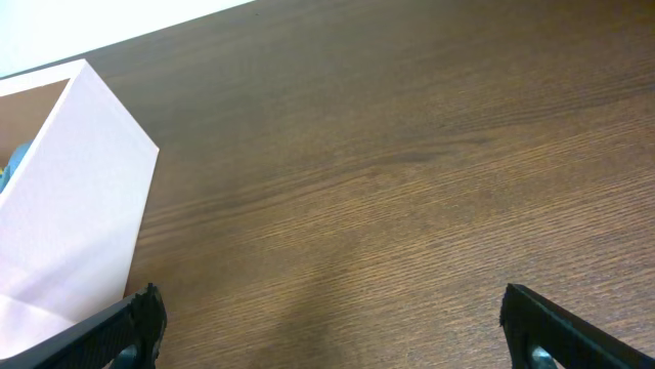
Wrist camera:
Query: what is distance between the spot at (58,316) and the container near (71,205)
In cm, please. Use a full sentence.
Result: Measured point to point, the spot at (58,316) and the container near (71,205) are 6.7cm apart.
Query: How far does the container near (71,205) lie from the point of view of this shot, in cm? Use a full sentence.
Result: Relative to the camera, the container near (71,205) sits at a depth of 21.3cm.
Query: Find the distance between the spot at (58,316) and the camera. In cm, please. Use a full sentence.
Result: The spot at (58,316) is at a depth of 18.9cm.
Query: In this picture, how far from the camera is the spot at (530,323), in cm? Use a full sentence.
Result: From the look of it, the spot at (530,323) is 7.9cm from the camera.
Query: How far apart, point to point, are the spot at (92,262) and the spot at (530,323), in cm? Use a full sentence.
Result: distance from the spot at (92,262) to the spot at (530,323) is roughly 25.0cm
